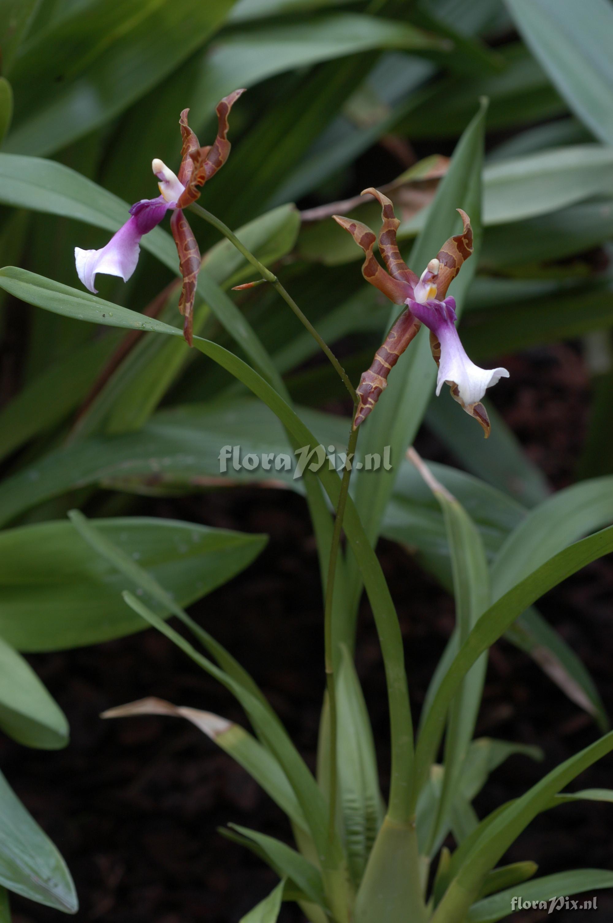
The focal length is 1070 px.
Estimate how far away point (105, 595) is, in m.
0.67
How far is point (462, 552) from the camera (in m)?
0.67
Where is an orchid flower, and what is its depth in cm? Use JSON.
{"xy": [156, 211], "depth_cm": 44.8}
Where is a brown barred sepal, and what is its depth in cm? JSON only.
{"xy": [186, 268], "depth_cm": 44.8}
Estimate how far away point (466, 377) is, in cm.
41.7
